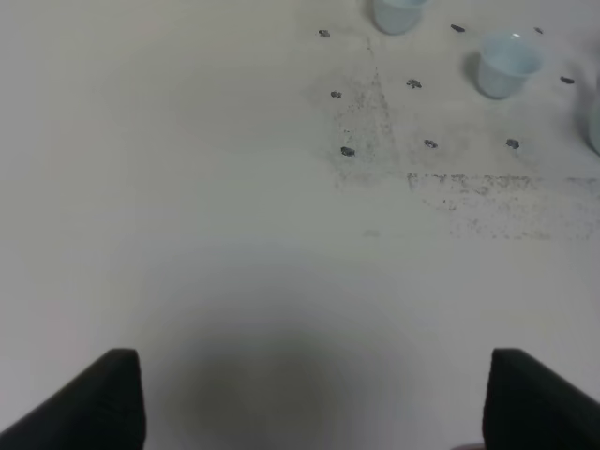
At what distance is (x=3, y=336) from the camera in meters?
0.335

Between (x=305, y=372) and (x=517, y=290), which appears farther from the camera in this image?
(x=517, y=290)

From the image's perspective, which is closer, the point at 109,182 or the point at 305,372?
the point at 305,372

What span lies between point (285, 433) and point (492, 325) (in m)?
0.157

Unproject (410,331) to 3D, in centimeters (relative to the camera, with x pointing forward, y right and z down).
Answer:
(37.4, 6.9, 6.7)

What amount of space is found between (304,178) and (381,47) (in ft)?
0.573

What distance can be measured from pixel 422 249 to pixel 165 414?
205 millimetres

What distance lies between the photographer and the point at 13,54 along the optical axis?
461mm

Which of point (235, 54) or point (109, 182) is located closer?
point (109, 182)

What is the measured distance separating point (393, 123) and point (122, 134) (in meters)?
0.217

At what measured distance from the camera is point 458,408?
0.351 m

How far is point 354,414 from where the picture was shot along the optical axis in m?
0.341

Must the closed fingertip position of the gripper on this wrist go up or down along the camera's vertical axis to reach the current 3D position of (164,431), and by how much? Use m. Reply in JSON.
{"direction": "down", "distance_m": 0.083}

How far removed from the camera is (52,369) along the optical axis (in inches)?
12.94

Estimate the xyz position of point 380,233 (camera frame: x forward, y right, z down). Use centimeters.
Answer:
(41.3, 5.5, 0.4)

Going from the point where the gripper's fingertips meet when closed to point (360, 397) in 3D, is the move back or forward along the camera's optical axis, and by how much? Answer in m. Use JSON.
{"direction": "forward", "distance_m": 0.223}

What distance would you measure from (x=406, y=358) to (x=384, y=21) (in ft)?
1.054

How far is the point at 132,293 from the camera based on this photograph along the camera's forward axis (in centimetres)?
36.1

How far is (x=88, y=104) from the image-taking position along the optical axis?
44.3cm

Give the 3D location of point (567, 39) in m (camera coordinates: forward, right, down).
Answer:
(0.567, 0.259, -0.187)

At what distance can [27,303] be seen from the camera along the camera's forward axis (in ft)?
1.144

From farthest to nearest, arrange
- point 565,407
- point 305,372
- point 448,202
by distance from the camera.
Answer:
point 448,202
point 305,372
point 565,407

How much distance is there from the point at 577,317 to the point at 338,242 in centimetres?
17.2

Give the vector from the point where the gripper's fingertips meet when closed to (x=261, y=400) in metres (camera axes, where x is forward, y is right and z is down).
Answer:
(0.213, -0.029, 0.072)

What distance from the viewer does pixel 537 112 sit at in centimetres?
50.4

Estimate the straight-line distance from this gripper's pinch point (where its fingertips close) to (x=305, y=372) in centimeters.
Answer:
23.4

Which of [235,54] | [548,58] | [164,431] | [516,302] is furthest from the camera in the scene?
[548,58]
